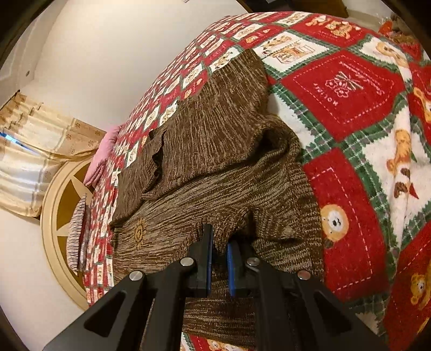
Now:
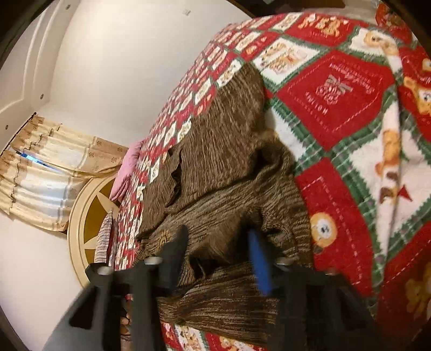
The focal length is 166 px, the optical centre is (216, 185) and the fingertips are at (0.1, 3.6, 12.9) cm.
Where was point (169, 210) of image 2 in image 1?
[146, 196]
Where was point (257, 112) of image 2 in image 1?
[263, 94]
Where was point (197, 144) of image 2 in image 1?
[184, 127]
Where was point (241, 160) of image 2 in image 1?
[239, 143]
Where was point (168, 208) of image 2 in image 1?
[146, 194]
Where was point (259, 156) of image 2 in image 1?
[264, 138]
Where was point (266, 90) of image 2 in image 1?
[268, 76]
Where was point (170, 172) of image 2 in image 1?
[150, 155]
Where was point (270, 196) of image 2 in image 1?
[273, 184]
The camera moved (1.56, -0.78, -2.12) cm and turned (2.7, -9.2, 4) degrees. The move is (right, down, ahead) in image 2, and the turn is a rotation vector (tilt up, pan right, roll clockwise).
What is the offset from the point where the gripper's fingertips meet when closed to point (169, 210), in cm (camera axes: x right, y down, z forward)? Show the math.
In image 1: (146, 196)
Lens distortion: small
Without the rotation = (146, 196) rotated by (-2.7, 9.2, -4) degrees = (177, 207)
Disparity in x = 177 - 169 = 8 px, too small to triangulate
Depth by eye ≈ 27.9 cm
Right of the camera ≈ -8.4 cm
Down from the camera ≈ 4.4 cm
From the fingertips = (right, down, depth) - fingertips = (-8.4, 4.4, 27.9) - (0.1, 3.6, 12.9) = (-8.5, 0.8, 15.0) cm
Between the fingers? no
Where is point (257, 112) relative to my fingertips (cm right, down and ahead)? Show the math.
In image 1: (263, 94)
Lens distortion: large, but it has little effect on this depth
Without the rotation = (263, 94) rotated by (-2.7, 9.2, -4) degrees = (285, 95)
Disparity in x = 285 - 257 = 28 px
Pixels from centre = 285 - 216 = 69 px
Depth = (focal length × move right - pixels from centre × move ahead) / disparity = (166 × 1.56 - 69 × (-2.12)) / 28 = (258.96 - (-146.28)) / 28 = 405.24 / 28 = 14.5 cm
Right of the camera ≈ 3.9 cm
Down from the camera ≈ -7.0 cm
From the fingertips = (right, down, depth) - fingertips = (3.9, -7.0, 14.5) - (0.1, 3.6, 12.9) = (3.8, -10.6, 1.6) cm
Between the fingers? no
